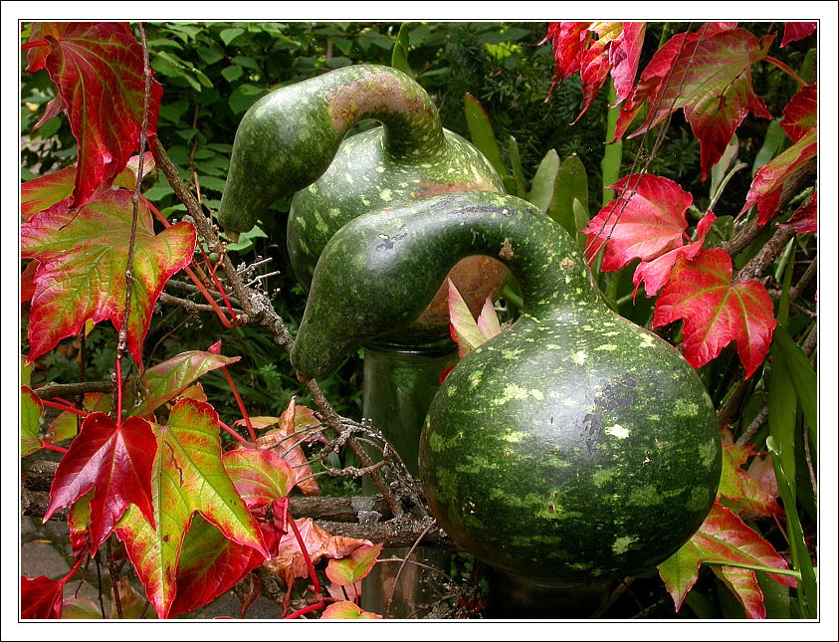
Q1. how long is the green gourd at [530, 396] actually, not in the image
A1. About 232 mm.

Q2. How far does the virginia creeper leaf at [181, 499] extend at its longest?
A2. About 113 mm.

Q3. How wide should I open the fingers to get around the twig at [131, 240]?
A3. About 4 mm.

